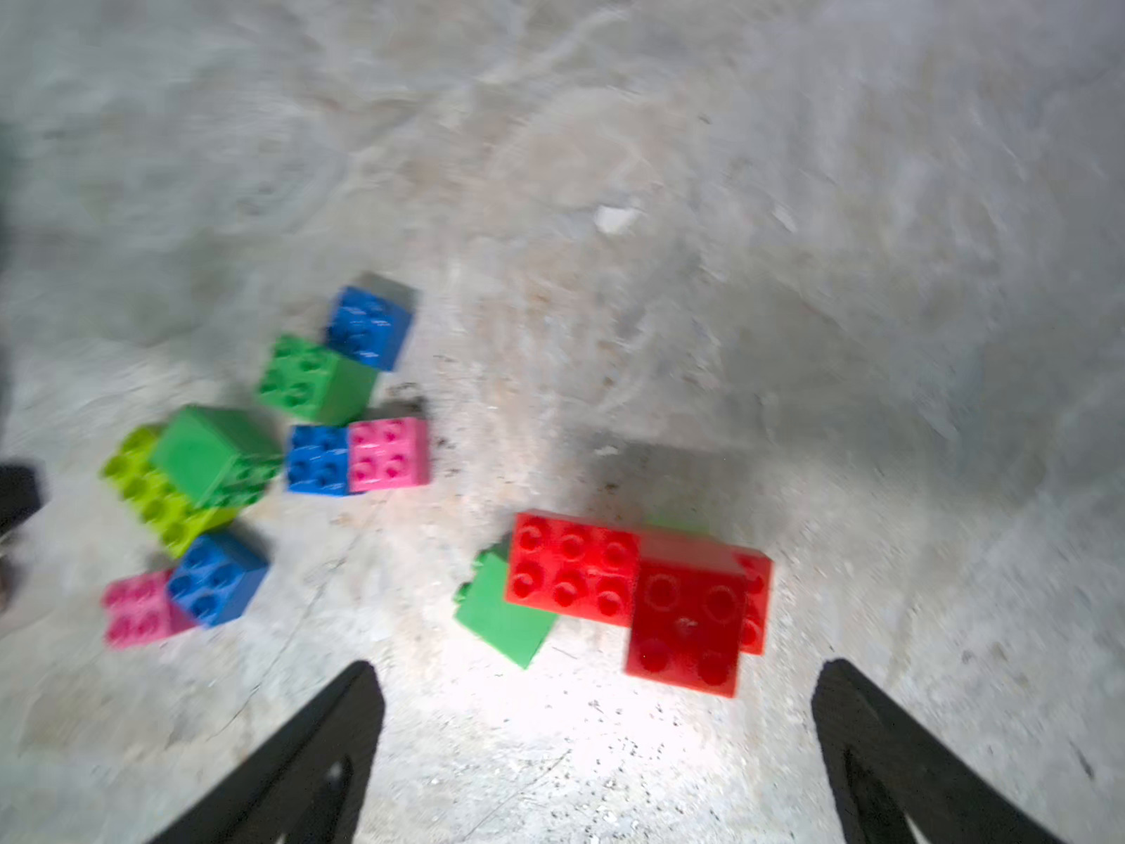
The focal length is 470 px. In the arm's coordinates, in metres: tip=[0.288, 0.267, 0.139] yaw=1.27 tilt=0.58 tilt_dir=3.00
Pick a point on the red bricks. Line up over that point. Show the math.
Red bricks: at (571, 578)
Where the gripper would land: (611, 591)
Offset right in the image ~ -0.015 m
Offset up in the image ~ 0.005 m
Image right, in the arm's axes = (cos(yaw), sin(yaw)) = (cos(1.27), sin(1.27)) = (0.296, 0.955)
Image up, in the arm's axes = (-sin(yaw), cos(yaw)) = (-0.955, 0.296)
Move = offset right * image right + offset up * image up = -0.015 * (0.296, 0.955) + 0.005 * (-0.955, 0.296) = (-0.009, -0.013) m
Goal = tip + move = (0.288, 0.267) + (-0.009, -0.013) = (0.279, 0.254) m
Distance to move = sqrt((-0.009)**2 + (-0.013)**2) = 0.016 m
Lined up already (within 0.02 m)? 0.016 < 0.02, so yes
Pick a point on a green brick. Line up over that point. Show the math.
Green brick: at (505, 620)
Where the gripper would land: (611, 591)
Offset right in the image ~ -0.047 m
Offset up in the image ~ -0.018 m
Image right, in the arm's axes = (cos(yaw), sin(yaw)) = (cos(1.27), sin(1.27)) = (0.296, 0.955)
Image up, in the arm's axes = (-sin(yaw), cos(yaw)) = (-0.955, 0.296)
Move = offset right * image right + offset up * image up = -0.047 * (0.296, 0.955) + (-0.018) * (-0.955, 0.296) = (0.003, -0.050) m
Goal = tip + move = (0.288, 0.267) + (0.003, -0.050) = (0.291, 0.217) m
Distance to move = sqrt(0.003**2 + (-0.050)**2) = 0.050 m
Lined up already (within 0.02 m)? 0.050 >= 0.02, so no
